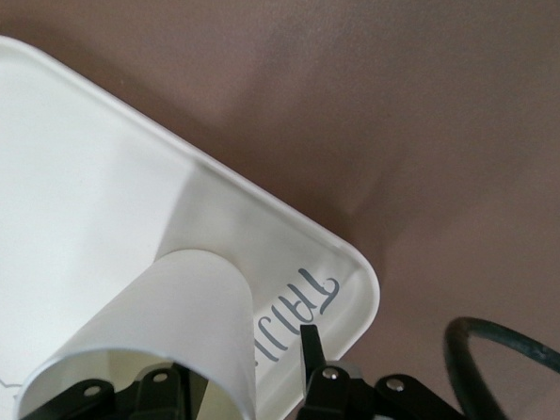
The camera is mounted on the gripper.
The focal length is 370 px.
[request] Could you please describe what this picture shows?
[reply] A black gripper is at a white, cup-like cylinder over a white tray with grey lettering, on a plain brownish surface with a dark cable at the right.
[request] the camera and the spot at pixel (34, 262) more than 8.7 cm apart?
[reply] yes
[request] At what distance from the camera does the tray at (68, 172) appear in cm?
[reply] 17.2
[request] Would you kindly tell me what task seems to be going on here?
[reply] Picking up or placing a white cup-like object.
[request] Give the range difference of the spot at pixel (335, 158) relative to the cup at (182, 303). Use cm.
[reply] 3.9
